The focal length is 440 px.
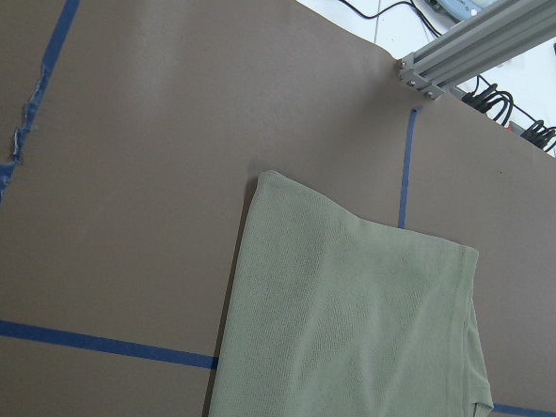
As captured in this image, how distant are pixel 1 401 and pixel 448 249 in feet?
1.58

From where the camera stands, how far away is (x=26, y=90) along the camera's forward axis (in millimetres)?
339

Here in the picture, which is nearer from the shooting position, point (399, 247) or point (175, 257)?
point (175, 257)

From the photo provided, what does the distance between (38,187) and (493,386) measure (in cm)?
55.2

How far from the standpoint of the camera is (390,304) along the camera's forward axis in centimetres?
48.5

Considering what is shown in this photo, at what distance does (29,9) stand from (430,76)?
17.18 inches

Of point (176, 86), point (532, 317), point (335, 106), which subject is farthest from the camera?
point (532, 317)

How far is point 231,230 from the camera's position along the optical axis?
40.6 cm

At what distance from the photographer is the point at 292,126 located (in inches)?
18.31

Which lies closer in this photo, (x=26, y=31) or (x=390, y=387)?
(x=26, y=31)

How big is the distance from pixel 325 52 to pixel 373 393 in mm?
378

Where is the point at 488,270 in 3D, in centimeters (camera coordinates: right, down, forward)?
(27.9, 8.2, 58.2)

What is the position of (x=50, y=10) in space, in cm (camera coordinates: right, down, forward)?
(-19.0, -16.5, 36.0)

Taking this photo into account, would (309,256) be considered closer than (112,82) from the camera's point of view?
No

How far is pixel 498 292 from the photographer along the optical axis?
0.58 metres

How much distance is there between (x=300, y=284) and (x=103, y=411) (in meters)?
0.20

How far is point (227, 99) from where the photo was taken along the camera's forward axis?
431 mm

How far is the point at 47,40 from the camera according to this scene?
0.35 metres

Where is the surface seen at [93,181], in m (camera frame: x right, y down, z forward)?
(-0.149, -0.022, 0.351)

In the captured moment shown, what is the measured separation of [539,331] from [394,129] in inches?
14.13

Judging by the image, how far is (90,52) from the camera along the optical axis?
0.37 metres

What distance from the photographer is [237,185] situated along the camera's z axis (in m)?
0.42

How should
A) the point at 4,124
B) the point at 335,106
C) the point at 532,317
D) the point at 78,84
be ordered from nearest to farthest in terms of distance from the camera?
the point at 4,124 < the point at 78,84 < the point at 335,106 < the point at 532,317
